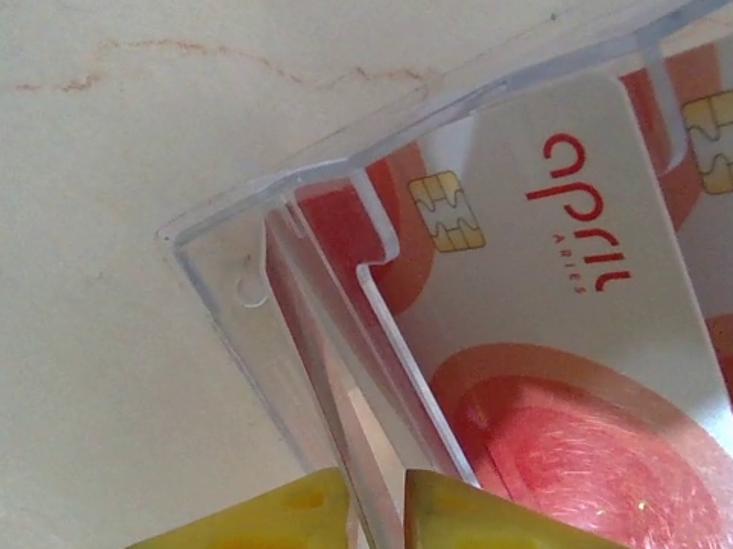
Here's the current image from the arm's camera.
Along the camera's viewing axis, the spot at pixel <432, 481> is 85 mm out.
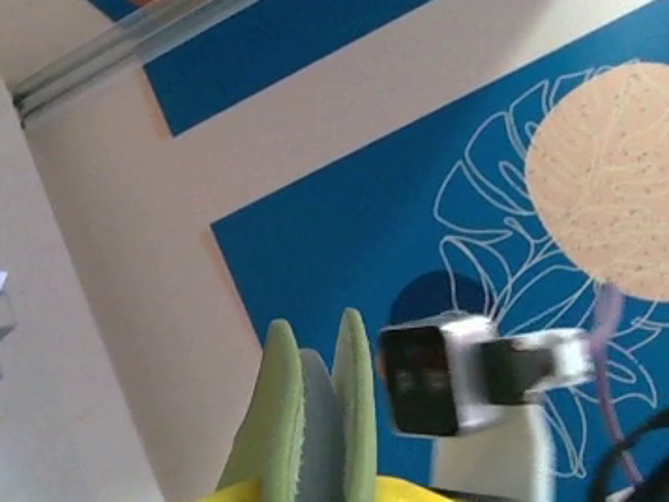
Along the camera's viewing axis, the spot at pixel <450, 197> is 771 mm out.
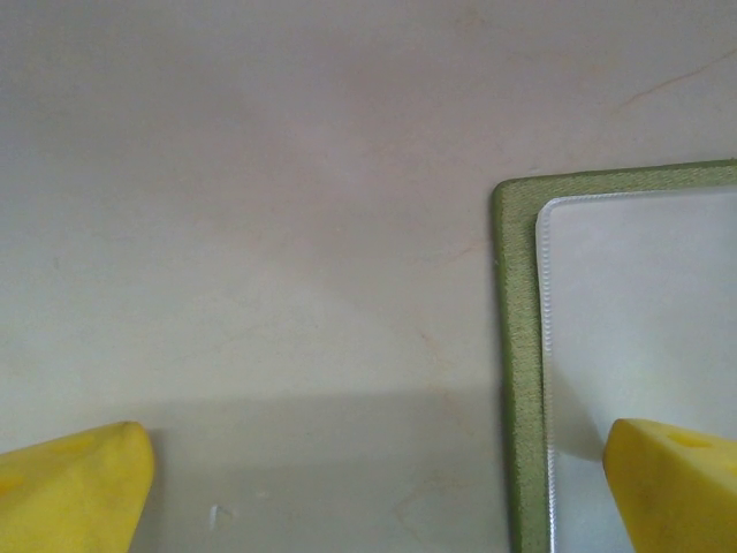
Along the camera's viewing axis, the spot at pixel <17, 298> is 99 mm out.
